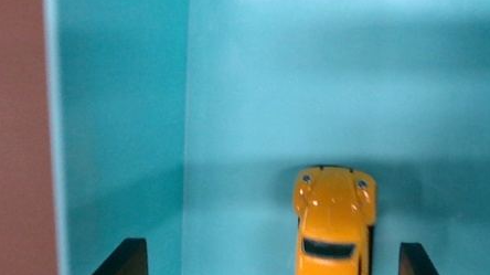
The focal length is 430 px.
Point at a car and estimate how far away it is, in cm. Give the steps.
Location: (333, 197)
Edges: (296, 248), (371, 251)
Size in pixels = √((371 − 296)² + (251 − 248)²) = 75 px
Real size ≈ 4.4 cm
Depth = focal length × real size ÷ size in pixels = 430 × 4.4 ÷ 75 = 25.2 cm
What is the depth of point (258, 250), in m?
0.29
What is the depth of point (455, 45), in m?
0.24
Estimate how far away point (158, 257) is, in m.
0.27
